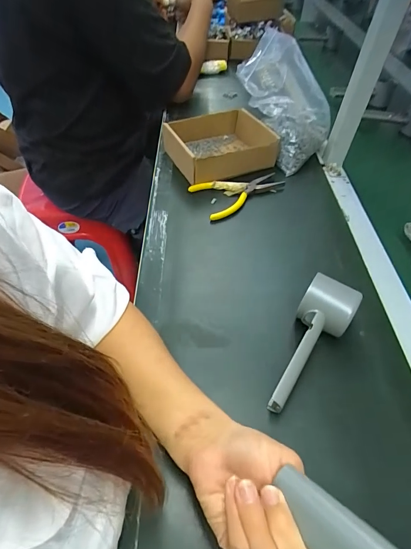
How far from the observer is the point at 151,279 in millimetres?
425

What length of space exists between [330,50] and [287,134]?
2.670 feet

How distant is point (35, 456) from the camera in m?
0.132

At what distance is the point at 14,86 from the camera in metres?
0.722

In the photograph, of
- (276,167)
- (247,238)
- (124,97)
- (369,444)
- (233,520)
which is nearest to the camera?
(233,520)

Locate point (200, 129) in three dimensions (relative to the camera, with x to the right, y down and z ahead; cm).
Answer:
(-1.0, -27.6, 63.6)

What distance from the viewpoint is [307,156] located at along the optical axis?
0.588m

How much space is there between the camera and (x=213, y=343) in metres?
0.370

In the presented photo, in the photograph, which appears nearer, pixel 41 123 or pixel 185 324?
pixel 185 324

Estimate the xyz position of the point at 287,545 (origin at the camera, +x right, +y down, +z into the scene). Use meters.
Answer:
(0.045, 0.148, 0.183)

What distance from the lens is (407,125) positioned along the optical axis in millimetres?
701

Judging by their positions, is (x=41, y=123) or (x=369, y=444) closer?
(x=369, y=444)

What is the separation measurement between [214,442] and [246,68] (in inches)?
20.81

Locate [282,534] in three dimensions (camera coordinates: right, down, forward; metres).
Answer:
(0.043, 0.144, 0.186)

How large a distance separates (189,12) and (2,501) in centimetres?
93.3

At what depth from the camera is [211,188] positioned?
0.556m

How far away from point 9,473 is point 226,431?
15.8cm

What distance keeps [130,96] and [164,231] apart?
0.413 m

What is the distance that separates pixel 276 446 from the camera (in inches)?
8.98

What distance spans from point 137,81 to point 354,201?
0.500m

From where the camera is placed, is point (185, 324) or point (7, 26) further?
point (7, 26)

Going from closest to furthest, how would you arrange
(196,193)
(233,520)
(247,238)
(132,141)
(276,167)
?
(233,520), (247,238), (196,193), (276,167), (132,141)

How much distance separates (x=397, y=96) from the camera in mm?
780
